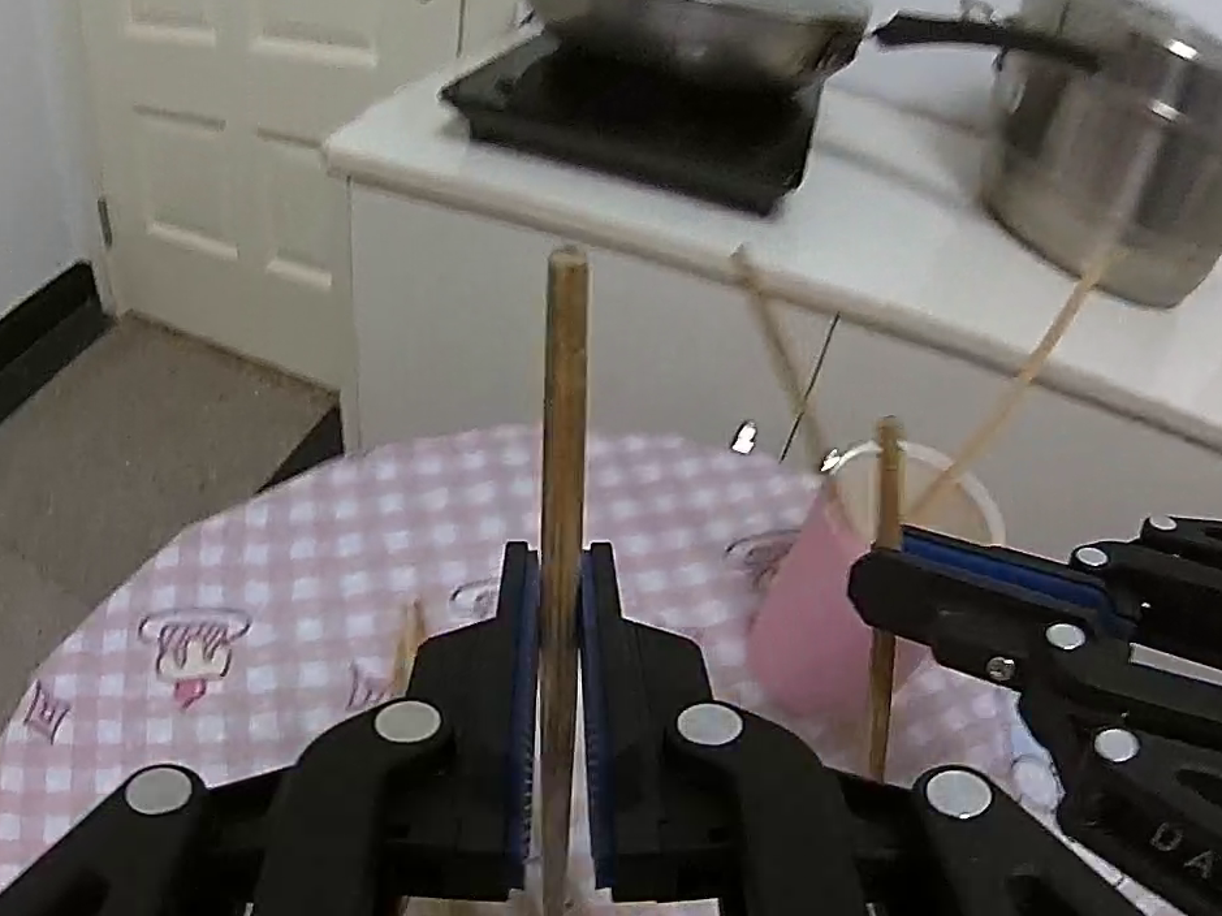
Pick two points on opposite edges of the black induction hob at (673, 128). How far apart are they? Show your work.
Physical span ≈ 28.3 cm
Edges: (446, 86), (807, 154)
Span in pixels = √((807 - 446)² + (154 - 86)²) = 367 px
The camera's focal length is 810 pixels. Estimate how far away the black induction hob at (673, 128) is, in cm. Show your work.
Distance = focal length · physical span / span in pixels = 810 · 28.3 / 367 = 62.5 cm
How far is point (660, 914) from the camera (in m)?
0.258
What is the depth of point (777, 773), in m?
0.070
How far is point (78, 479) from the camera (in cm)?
124.4
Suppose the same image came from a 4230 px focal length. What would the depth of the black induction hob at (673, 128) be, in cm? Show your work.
Distance = focal length · physical span / span in pixels = 4230 · 28.3 / 367 = 326.2 cm
